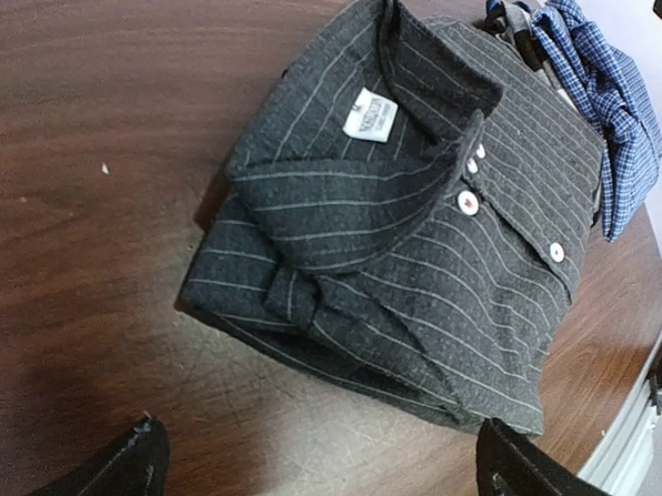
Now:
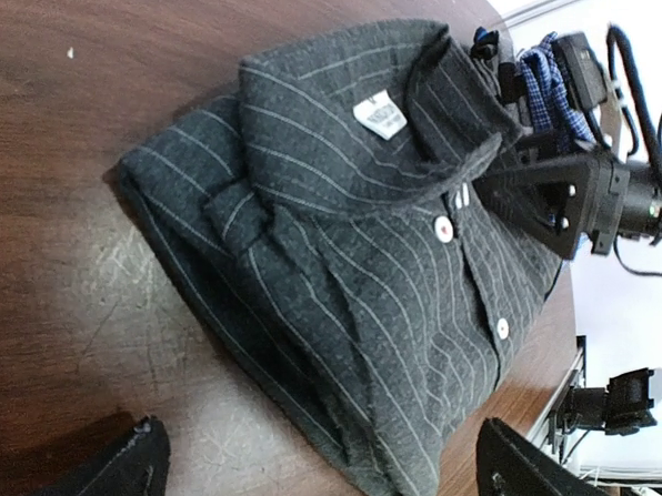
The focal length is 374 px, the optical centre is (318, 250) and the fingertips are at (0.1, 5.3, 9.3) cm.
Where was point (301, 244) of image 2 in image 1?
[351, 297]
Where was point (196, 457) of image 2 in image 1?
[281, 478]
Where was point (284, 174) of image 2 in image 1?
[312, 251]
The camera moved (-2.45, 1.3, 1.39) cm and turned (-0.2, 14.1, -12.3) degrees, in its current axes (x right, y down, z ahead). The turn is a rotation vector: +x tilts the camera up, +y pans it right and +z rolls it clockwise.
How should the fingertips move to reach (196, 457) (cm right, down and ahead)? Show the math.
Match in image 1: (281, 478)
Lens distortion: too large to triangulate
Estimated depth ~ 11.2 cm
Right of the camera ~ -4.3 cm
Down from the camera ~ 7.2 cm
Offset = (right, down, depth) - fingertips = (-4.3, 7.2, 11.2) - (0.1, 5.3, 9.3) = (-4.4, 1.9, 1.9) cm
Is that point where the fingertips would close? no
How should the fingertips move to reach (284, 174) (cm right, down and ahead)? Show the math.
Match in image 1: (312, 251)
Lens distortion: small
Without the rotation = (312, 251) rotated by (0.2, -14.1, 12.3) degrees = (218, 238)
Disparity in x = 218 - 284 = -66 px
Pixels from centre = 218 - 318 = -100 px
Depth = (focal length * move right - pixels from centre * move ahead) / disparity = (374 * (-2.45) - (-100) * 1.39) / (-66) = (-916.3 - (-139)) / (-66) = -777.3 / (-66) = 11.8 cm
Right of the camera = (x - centre x) * depth / focal length = (284 - 318) * 11.8 / 374 = -1.1 cm
Down from the camera = (y - centre y) * depth / focal length = (174 - 250) * 11.8 / 374 = -2.4 cm
Offset = (right, down, depth) - fingertips = (-1.1, -2.4, 11.8) - (0.1, 5.3, 9.3) = (-1.2, -7.7, 2.5) cm
Is that point where the fingertips would close? no
